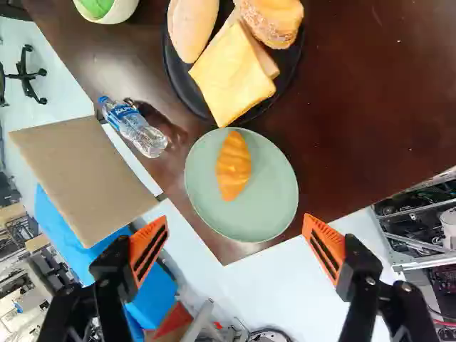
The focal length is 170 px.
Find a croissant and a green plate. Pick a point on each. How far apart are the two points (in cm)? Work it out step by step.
Croissant: pixel (233, 169), depth ≈ 31.8 cm
Green plate: pixel (261, 211), depth ≈ 36.5 cm
Difference across the image ≈ 10.7 cm
Depth difference = 36.5 - 31.8 = 4.7 cm
Straight-line distance = √(difference across the image² + depth difference²) = √(10.7² + 4.7²) = 11.7 cm
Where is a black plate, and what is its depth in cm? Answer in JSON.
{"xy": [186, 88], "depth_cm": 34.1}
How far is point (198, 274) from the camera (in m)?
1.89
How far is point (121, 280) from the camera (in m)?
0.11
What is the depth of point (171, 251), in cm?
195.9
